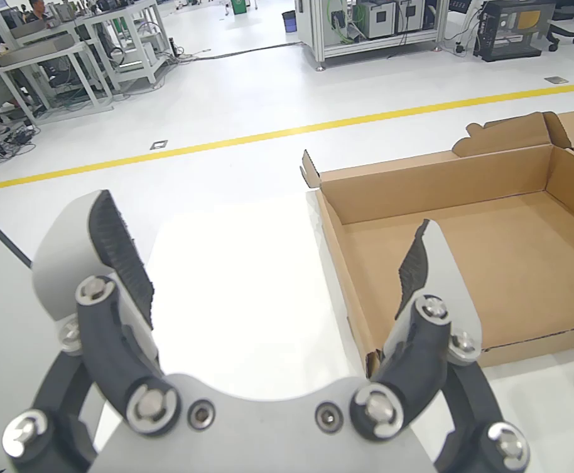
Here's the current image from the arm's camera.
Query: Does pixel (210, 206) lie beyond 3 meters of the camera? Answer in JSON.
Result: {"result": false}
Query: Which sits in front relative to the camera, pixel (223, 403) or pixel (51, 198)? Answer in JSON.
Result: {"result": "pixel (223, 403)"}
Query: Okay, how far behind pixel (407, 204) does pixel (262, 46) sit in metres? Answer in JSON.
Result: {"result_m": 3.20}
